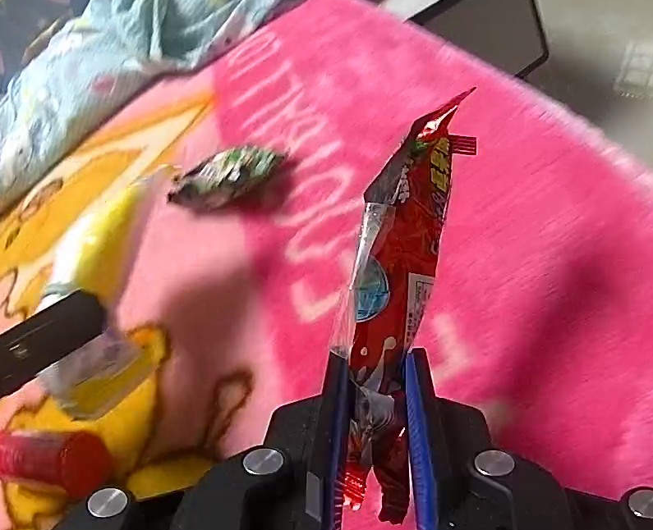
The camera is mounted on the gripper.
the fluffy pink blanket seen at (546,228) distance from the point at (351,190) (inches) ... 4.0
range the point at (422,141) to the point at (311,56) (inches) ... 10.5
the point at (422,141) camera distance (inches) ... 5.1
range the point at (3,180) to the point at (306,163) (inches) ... 18.0
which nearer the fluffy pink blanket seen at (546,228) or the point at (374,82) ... fluffy pink blanket seen at (546,228)
